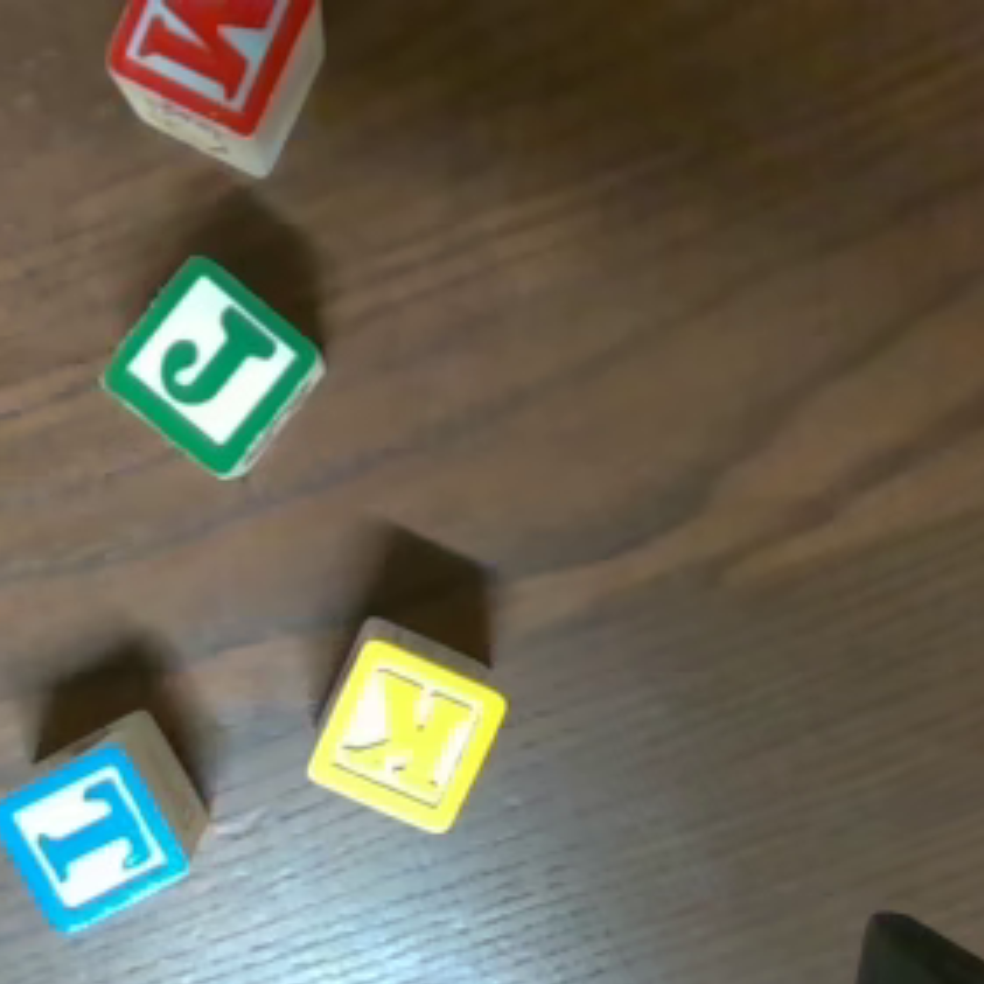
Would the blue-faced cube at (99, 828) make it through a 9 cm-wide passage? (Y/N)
Y

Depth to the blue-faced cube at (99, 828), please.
0.220 m

